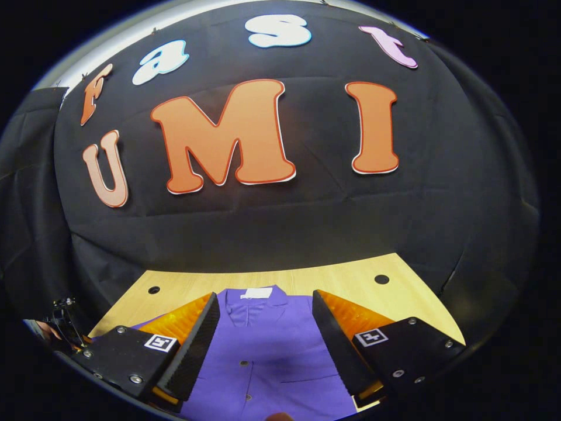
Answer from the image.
Relative to the camera, the white label at (256,293) sits at a depth of 524 mm.
The range from the camera to the table at (339,280) is 567 mm.
The distance between the lens and the point at (274,151) is 416 mm.
The z-distance from the camera to the point at (381,210) is 537 mm.
The distance between the lens and the point at (256,143) is 402 mm.
From the viewpoint of this photo, the point at (338,303) is 119 mm away.
The nearer to the camera, of the point at (224,179) and the point at (359,235), is the point at (224,179).
